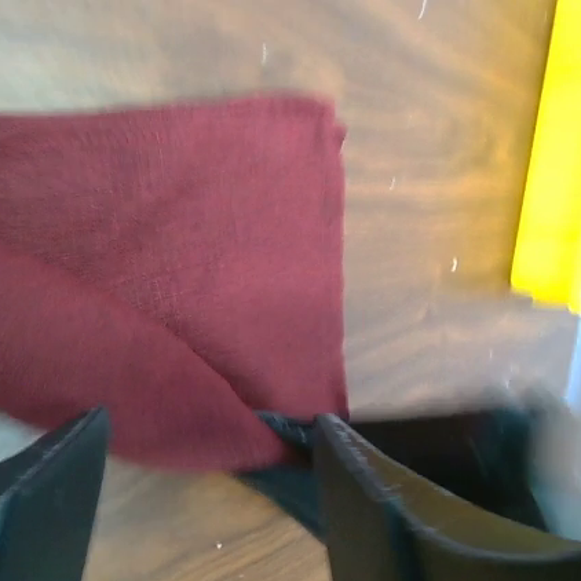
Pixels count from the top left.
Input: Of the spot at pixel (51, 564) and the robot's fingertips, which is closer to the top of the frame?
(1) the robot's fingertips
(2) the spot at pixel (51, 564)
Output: (1) the robot's fingertips
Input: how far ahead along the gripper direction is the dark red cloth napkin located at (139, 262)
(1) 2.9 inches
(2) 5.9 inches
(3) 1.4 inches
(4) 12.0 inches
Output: (1) 2.9 inches
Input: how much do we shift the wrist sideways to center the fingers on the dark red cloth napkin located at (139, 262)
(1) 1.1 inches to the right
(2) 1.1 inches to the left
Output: (2) 1.1 inches to the left
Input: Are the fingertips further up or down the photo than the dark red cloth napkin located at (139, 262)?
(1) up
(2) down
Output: (2) down
